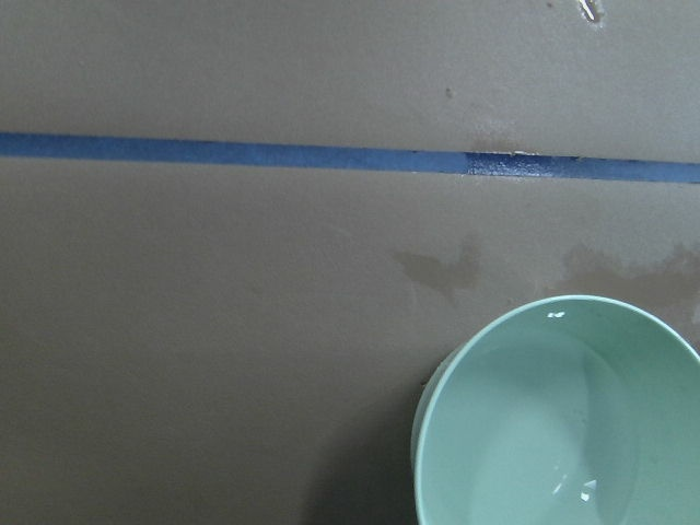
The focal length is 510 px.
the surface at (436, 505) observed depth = 0.193 m
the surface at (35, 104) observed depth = 0.200 m
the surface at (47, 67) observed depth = 0.203 m
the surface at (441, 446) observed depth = 0.198 m
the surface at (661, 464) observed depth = 0.201 m
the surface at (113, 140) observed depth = 0.204 m
